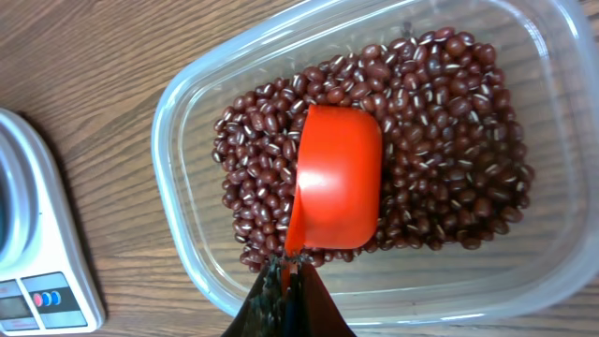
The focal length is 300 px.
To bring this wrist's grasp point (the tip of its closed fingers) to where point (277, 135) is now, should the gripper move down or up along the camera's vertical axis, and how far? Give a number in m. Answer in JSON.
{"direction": "up", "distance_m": 0.049}

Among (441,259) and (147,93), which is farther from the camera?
(147,93)

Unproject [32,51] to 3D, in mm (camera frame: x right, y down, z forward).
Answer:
(-237, -103, 270)

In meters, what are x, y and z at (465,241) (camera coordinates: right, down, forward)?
(0.068, 0.030, 0.122)

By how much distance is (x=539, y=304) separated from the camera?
0.091 metres

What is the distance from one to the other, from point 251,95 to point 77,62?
0.206m

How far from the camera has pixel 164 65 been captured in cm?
21.9

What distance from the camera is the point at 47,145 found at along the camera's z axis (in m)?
0.278

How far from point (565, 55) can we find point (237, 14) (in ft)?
0.579

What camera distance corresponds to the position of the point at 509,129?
0.378 feet

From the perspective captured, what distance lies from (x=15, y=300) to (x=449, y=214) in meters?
0.394

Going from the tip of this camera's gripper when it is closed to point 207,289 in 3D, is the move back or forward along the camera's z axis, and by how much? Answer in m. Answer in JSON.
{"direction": "forward", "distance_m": 0.039}

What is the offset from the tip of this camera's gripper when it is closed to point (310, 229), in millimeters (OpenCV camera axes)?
(5, -11, 21)

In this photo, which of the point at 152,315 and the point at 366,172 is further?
the point at 152,315

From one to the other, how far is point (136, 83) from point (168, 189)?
13.8cm

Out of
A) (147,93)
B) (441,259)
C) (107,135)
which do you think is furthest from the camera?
(107,135)

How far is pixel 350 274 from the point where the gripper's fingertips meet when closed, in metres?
0.104

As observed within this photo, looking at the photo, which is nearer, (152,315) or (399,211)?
(399,211)

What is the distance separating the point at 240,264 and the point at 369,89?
6.01 inches

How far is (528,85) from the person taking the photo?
0.471ft

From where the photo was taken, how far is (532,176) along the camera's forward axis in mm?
112

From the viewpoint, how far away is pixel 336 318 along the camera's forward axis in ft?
0.199

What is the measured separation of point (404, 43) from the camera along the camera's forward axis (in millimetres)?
124

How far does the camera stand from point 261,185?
0.141 metres

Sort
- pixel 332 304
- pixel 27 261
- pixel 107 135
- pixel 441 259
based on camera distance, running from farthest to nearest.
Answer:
1. pixel 27 261
2. pixel 107 135
3. pixel 441 259
4. pixel 332 304

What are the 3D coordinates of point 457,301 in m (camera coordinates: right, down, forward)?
(0.054, 0.046, 0.102)

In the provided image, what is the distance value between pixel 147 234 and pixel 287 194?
168 millimetres
